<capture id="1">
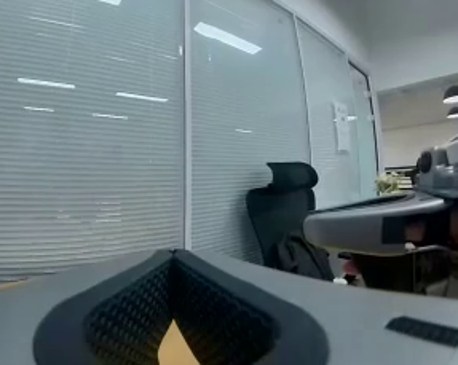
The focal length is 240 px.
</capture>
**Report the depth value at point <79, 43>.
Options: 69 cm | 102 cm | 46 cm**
69 cm

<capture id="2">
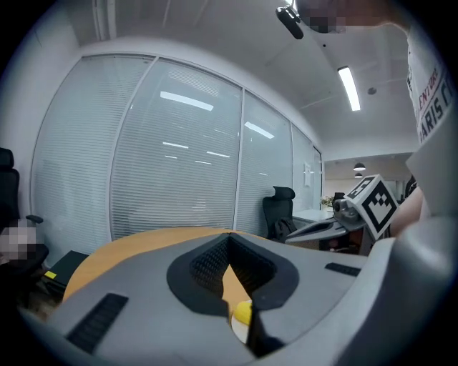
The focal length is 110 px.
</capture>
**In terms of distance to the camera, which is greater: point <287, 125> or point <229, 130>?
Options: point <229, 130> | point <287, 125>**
point <287, 125>

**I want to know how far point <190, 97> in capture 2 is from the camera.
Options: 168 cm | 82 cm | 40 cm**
82 cm

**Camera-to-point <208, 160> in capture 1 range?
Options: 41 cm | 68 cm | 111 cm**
111 cm

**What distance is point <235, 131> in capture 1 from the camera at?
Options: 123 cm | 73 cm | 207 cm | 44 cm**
123 cm

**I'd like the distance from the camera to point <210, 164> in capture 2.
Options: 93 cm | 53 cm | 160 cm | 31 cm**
93 cm

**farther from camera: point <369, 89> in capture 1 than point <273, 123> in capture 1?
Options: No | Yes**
Yes

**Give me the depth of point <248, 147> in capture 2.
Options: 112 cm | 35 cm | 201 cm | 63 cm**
112 cm

